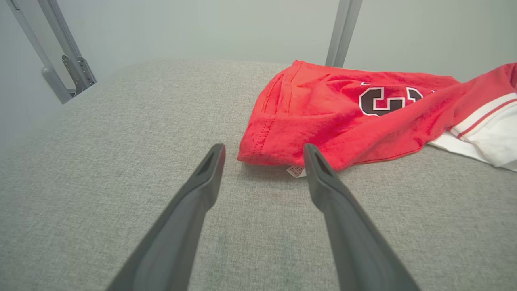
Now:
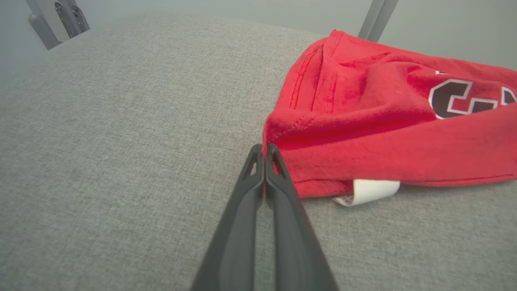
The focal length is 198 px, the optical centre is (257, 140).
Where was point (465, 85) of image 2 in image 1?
[380, 90]
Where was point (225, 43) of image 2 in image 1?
[212, 80]
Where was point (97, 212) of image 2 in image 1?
[136, 192]
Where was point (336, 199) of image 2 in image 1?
[288, 171]
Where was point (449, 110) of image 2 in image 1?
[374, 108]
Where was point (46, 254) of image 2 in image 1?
[106, 218]
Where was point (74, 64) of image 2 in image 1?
[101, 105]
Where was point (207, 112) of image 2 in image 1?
[202, 128]
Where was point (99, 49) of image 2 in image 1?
[118, 93]
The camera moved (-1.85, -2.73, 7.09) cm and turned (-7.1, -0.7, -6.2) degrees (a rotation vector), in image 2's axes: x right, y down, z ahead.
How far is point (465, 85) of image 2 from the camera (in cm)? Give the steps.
In image 1: (380, 90)
Lens distortion: too large to triangulate
Estimated depth ≈ 17.3 cm
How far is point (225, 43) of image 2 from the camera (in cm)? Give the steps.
In image 1: (212, 80)
Lens distortion: small
Corrected for the turn = (212, 80) rotated by (7.1, 0.7, 6.2) degrees = (221, 48)
Disparity in y = 48 - 43 = 5 px, too small to triangulate
Estimated depth ≈ 24.4 cm
